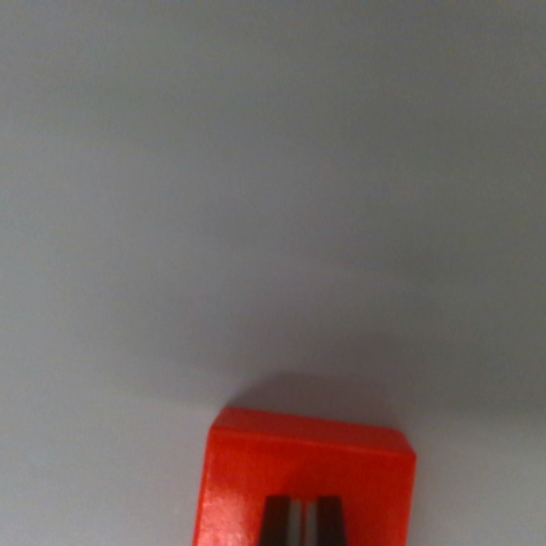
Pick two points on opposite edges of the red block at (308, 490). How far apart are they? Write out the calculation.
Physical size ≈ 4.3 cm
Edges: (203, 477), (409, 503)
Size in the image = √((409 − 203)² + (503 − 477)²) = 208 px
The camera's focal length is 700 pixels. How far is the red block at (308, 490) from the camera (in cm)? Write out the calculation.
Distance from the camera = focal length × physical size ÷ size in the image = 700 × 4.3 ÷ 208 = 14.5 cm
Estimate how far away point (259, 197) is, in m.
0.162
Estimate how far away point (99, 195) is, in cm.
16.2
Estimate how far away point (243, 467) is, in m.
0.144
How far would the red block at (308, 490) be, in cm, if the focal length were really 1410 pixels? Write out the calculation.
Distance from the camera = focal length × physical size ÷ size in the image = 1410 × 4.3 ÷ 208 = 29.1 cm
